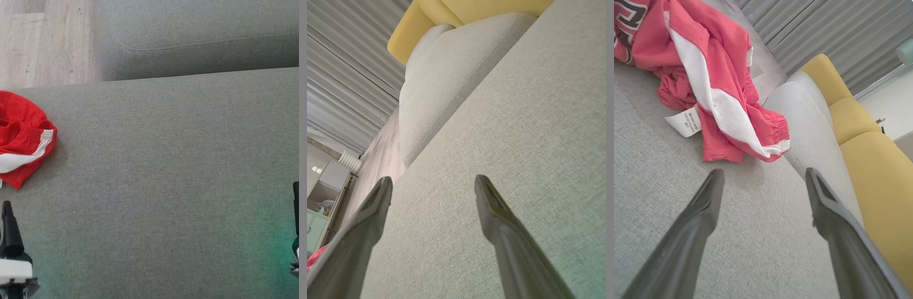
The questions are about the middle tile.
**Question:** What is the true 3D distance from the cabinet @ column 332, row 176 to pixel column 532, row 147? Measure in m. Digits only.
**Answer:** 3.03

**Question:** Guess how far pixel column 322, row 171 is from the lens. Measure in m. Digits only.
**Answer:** 2.59

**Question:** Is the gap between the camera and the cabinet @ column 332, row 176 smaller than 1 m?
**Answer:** No.

